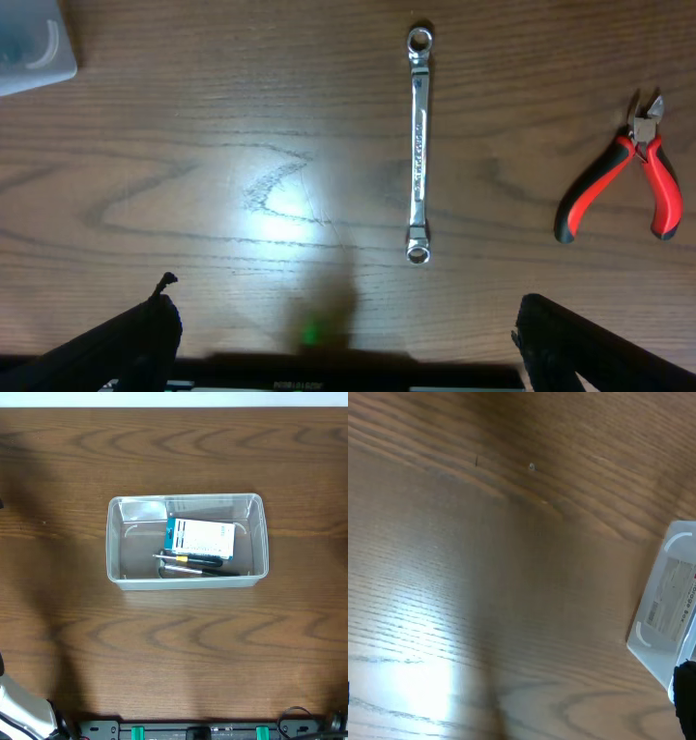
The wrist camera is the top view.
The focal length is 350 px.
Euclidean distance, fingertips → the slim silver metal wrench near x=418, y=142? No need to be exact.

17 cm.

